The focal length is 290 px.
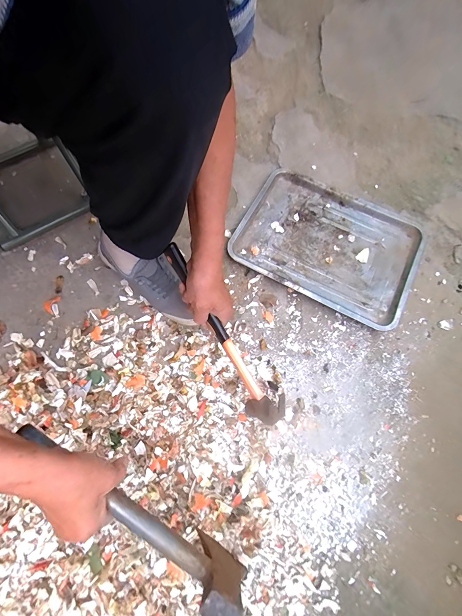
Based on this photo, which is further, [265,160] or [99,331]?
[265,160]

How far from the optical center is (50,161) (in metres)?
0.690

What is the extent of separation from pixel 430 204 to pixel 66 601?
113.5cm

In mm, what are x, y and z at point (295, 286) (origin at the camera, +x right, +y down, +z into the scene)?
(138, -46, 606)

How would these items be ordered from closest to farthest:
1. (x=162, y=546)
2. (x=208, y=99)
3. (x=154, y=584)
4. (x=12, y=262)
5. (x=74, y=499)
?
1. (x=208, y=99)
2. (x=74, y=499)
3. (x=162, y=546)
4. (x=154, y=584)
5. (x=12, y=262)

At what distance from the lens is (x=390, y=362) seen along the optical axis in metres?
0.600

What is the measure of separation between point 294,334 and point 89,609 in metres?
0.552

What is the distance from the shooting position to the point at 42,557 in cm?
42.8

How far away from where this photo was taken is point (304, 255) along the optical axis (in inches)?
26.08

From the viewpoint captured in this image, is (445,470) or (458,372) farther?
(458,372)

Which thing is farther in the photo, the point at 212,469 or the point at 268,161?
the point at 268,161

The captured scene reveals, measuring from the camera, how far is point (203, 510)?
18.59 inches

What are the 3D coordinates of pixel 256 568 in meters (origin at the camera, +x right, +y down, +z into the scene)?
(0.042, 0.426, 0.466)

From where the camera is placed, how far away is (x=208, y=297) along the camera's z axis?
421 millimetres

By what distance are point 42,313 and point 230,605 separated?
0.551 meters

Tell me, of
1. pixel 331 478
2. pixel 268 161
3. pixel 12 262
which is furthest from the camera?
pixel 268 161

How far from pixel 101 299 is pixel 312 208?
540 mm

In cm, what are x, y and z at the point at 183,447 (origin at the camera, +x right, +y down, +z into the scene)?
(-8.2, 24.5, 49.9)

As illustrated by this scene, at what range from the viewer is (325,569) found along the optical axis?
47.5cm

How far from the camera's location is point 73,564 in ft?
1.390

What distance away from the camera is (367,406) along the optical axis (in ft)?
1.864

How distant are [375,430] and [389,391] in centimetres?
8.2

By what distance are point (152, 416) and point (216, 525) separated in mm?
203
